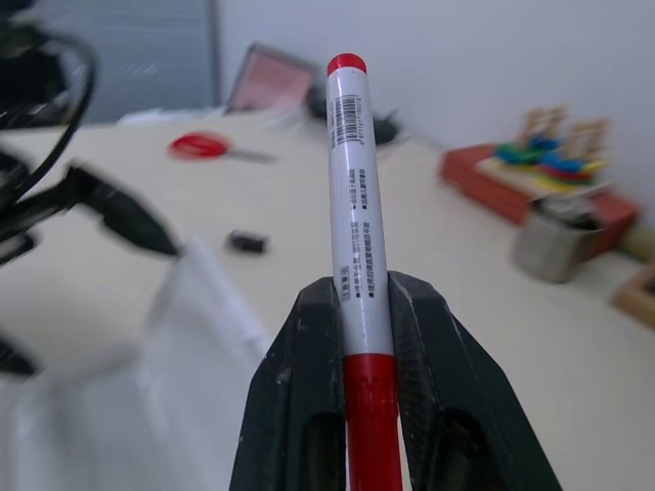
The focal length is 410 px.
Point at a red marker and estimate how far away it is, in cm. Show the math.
Position in the image: (355, 210)
Endpoints: (334, 275), (386, 271)
Apparent span = √((386 - 334)² + (275 - 271)²) = 52 px
Physical span ≈ 1.2 cm
Distance = focal length × physical span / apparent span = 410 × 1.2 / 52 = 9.5 cm
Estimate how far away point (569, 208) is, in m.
0.430
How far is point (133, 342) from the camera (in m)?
0.295
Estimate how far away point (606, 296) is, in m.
0.439
